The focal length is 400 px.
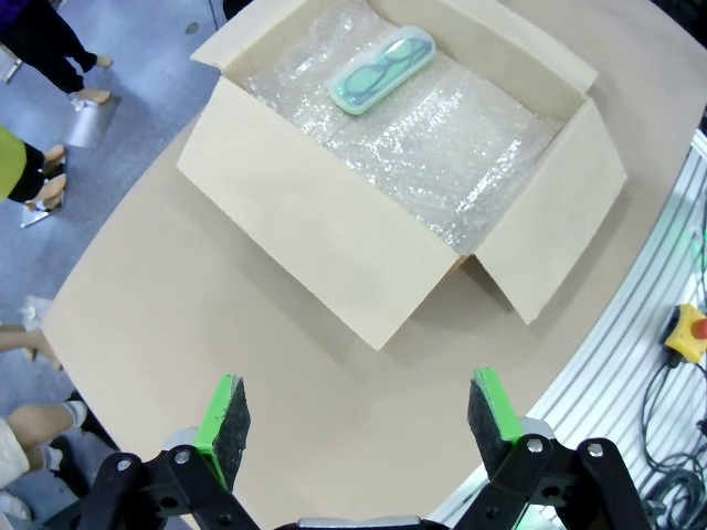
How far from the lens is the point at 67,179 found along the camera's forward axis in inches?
61.32

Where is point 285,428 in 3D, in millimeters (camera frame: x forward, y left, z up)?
(451, 81, -189)

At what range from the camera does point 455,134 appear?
1.574 feet

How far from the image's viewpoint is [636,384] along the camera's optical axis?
54.5cm

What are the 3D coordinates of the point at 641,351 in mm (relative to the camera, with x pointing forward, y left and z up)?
(554, -493, -138)

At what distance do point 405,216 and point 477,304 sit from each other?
0.154 meters

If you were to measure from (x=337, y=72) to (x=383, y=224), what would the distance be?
268mm

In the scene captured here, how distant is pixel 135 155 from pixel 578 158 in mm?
1710

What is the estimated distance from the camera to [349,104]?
0.478 metres

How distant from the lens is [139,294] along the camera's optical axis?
1.627ft

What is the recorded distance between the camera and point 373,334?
0.403 meters

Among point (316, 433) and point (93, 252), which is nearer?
point (316, 433)

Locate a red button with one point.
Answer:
(702, 329)

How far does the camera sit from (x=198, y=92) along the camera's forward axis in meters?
1.543

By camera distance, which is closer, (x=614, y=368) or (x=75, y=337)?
(x=75, y=337)

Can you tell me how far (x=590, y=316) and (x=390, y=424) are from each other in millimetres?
279

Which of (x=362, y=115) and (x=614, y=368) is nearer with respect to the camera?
(x=362, y=115)

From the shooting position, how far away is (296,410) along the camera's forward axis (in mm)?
453
